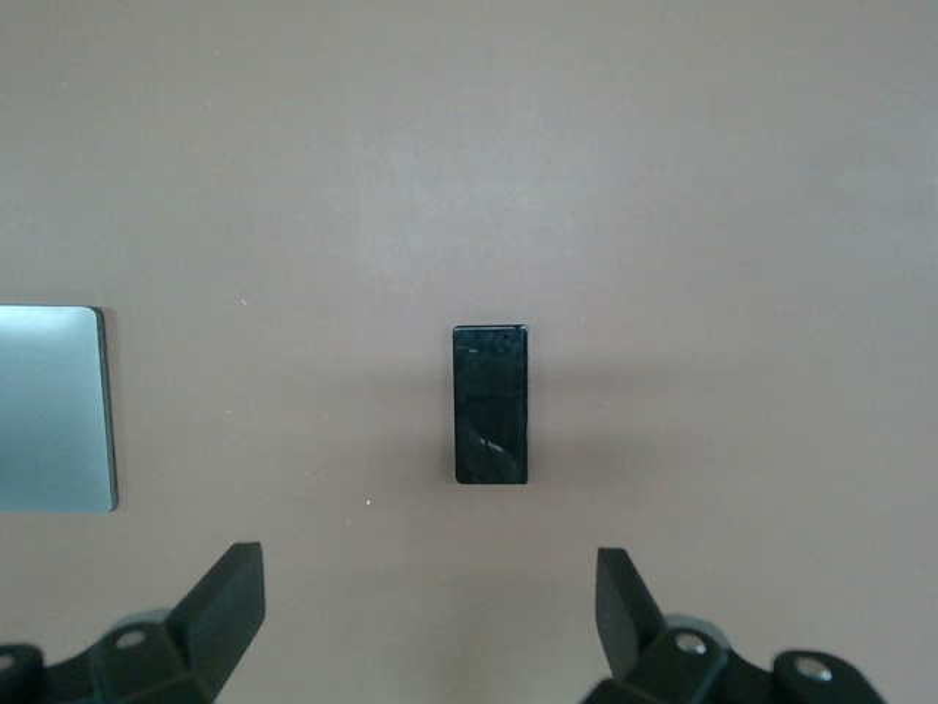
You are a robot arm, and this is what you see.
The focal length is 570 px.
How much length does the phone at x=490, y=352 have? Report lengths in centimeters. No need to be exact. 15 cm
With the gripper opened to 10 cm, will the phone at x=490, y=352 fit between the fingers? Return a boolean. True
